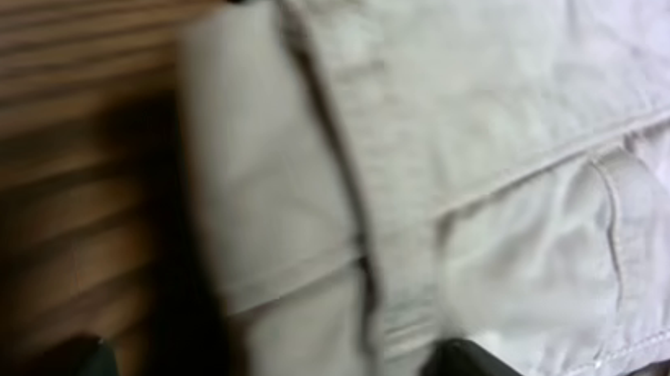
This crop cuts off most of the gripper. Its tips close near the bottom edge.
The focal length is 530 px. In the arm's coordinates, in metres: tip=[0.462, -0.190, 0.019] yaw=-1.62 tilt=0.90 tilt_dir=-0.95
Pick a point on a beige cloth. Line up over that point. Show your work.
Beige cloth: at (499, 174)
Spot straight below the gripper: (273, 367)
Gap right in the picture ≈ 0.039 m
Gap up in the picture ≈ 0.035 m
Picture right, in the arm's axes = (cos(yaw), sin(yaw)) = (cos(-1.62), sin(-1.62)) = (-0.049, -0.999)
Picture up, in the arm's axes = (-sin(yaw), cos(yaw)) = (0.999, -0.049)
Move = gap right × picture right + gap up × picture up = 0.039 × (-0.049, -0.999) + 0.035 × (0.999, -0.049) = (0.033, -0.041) m
Goal = tip + move = (0.462, -0.190) + (0.033, -0.041) = (0.495, -0.231) m
Length of the move = √(0.033² + (-0.041)²) = 0.053 m
Lined up to begin with (within 0.02 m)? 0.053 ≥ 0.02, so no
